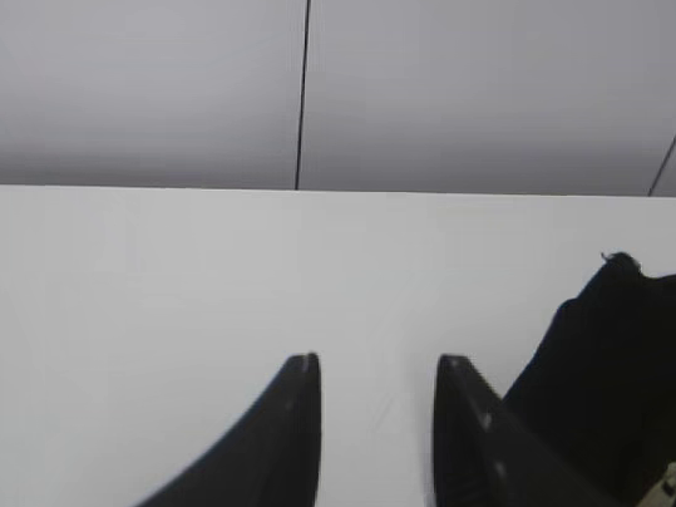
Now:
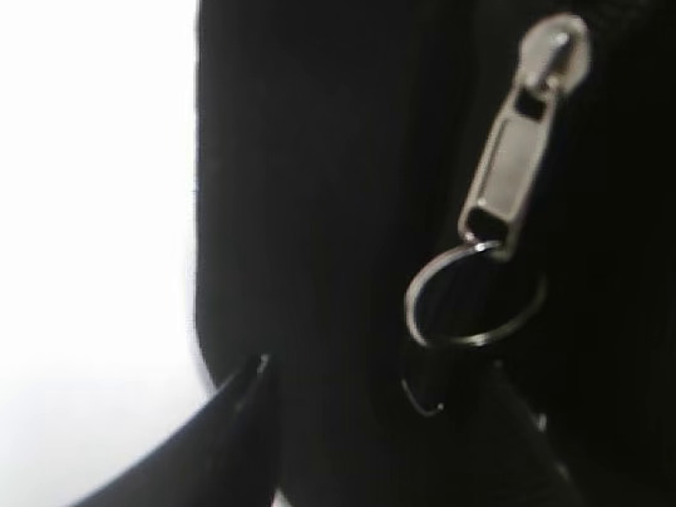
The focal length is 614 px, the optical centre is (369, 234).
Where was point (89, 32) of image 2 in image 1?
[412, 263]
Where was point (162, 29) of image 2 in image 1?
[458, 269]
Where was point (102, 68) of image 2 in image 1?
[420, 294]
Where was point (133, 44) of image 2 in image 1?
[439, 279]
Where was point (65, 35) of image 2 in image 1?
[398, 263]
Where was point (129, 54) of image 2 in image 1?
[437, 286]
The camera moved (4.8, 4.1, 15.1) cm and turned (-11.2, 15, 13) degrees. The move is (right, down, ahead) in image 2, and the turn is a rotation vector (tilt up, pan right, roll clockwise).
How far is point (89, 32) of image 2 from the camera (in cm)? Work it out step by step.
Match in image 1: (412, 263)
Lens distortion: small
Corrected for the turn = (412, 263) rotated by (11.2, -15, -13) degrees = (242, 150)
Disparity in x = 242 - 89 = 153 px
Pixels from centre = 242 - 369 = -127 px
Depth = (focal length * move right - pixels from centre * move ahead) / disparity = (614 * 4.8 - (-127) * 15.1) / 153 = (2947.2 - (-1917.7)) / 153 = 4864.9 / 153 = 31.8 cm
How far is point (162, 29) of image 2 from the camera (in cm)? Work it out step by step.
Match in image 1: (458, 269)
Lens distortion: small
Corrected for the turn = (458, 269) rotated by (11.2, -15, -13) degrees = (289, 146)
Disparity in x = 289 - 162 = 127 px
Pixels from centre = 289 - 369 = -80 px
Depth = (focal length * move right - pixels from centre * move ahead) / disparity = (614 * 4.8 - (-80) * 15.1) / 127 = (2947.2 - (-1208)) / 127 = 4155.2 / 127 = 32.7 cm
